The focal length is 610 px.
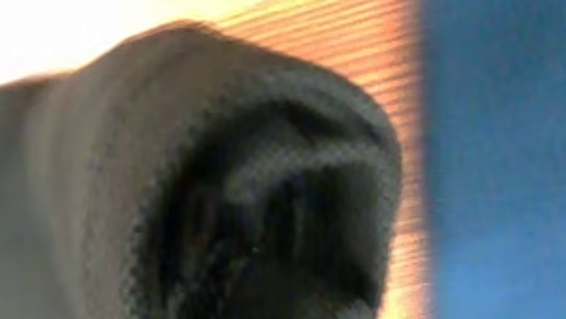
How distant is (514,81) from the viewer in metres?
0.19

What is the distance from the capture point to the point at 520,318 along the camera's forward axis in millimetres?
206

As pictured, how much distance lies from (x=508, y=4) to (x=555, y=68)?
23mm

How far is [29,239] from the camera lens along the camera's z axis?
0.633 ft

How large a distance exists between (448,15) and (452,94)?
0.074ft

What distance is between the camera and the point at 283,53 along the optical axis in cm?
18.6

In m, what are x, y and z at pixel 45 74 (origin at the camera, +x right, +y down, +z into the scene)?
(-0.075, -0.027, 0.188)

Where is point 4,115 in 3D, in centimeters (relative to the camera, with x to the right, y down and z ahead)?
(-8.8, -1.4, 18.6)

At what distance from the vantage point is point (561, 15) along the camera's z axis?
182 mm

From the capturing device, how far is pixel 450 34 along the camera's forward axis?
18.4 cm

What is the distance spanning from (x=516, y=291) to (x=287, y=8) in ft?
0.38

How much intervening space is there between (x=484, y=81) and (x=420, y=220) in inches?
1.83

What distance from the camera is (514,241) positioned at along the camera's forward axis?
0.20 metres

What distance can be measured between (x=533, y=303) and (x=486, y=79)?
2.99 inches

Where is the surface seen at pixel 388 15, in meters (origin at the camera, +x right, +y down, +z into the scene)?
(0.030, -0.041, 0.184)

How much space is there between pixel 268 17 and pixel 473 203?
8.5cm

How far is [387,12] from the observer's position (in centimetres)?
18.4

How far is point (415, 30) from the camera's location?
0.606ft
